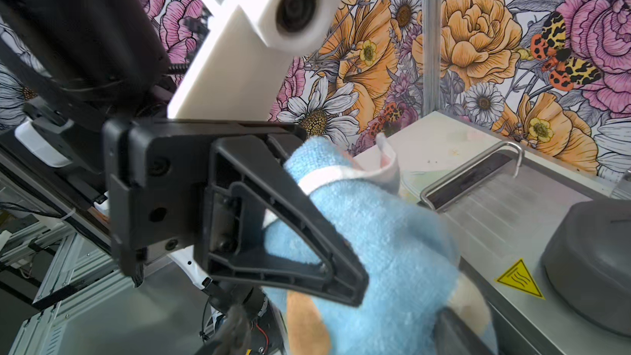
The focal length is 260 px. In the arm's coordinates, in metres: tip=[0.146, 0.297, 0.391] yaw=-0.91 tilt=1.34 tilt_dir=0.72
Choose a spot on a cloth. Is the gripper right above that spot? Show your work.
Cloth: pixel (365, 347)
Going straight down, the gripper lands at: (346, 325)
Offset right in the image ≈ 0.007 m
Offset up in the image ≈ -0.007 m
Image right, in the arm's axes = (cos(yaw), sin(yaw)) = (cos(-0.91), sin(-0.91)) = (0.614, -0.790)
Image up, in the arm's axes = (-sin(yaw), cos(yaw)) = (0.790, 0.614)
Move = offset right · image right + offset up · image up = 0.007 · (0.614, -0.790) + (-0.007) · (0.790, 0.614) = (-0.001, -0.010) m
New position = tip + move = (0.146, 0.297) + (-0.001, -0.010) = (0.145, 0.287) m
Length of the move = √((-0.001)² + (-0.010)²) = 0.010 m
Lined up (within 0.02 m)? 0.010 < 0.02, so yes
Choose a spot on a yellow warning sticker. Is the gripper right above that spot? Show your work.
Yellow warning sticker: pixel (518, 279)
Going straight down, the gripper lands at: (346, 325)
Offset right in the image ≈ 0.116 m
Offset up in the image ≈ 0.066 m
Image right, in the arm's axes = (cos(yaw), sin(yaw)) = (cos(-0.91), sin(-0.91)) = (0.614, -0.790)
Image up, in the arm's axes = (-sin(yaw), cos(yaw)) = (0.790, 0.614)
Move = offset right · image right + offset up · image up = 0.116 · (0.614, -0.790) + 0.066 · (0.790, 0.614) = (0.123, -0.051) m
New position = tip + move = (0.146, 0.297) + (0.123, -0.051) = (0.269, 0.246) m
Length of the move = √(0.123² + (-0.051)²) = 0.133 m
Lined up (within 0.02 m)? 0.133 ≥ 0.02, so no
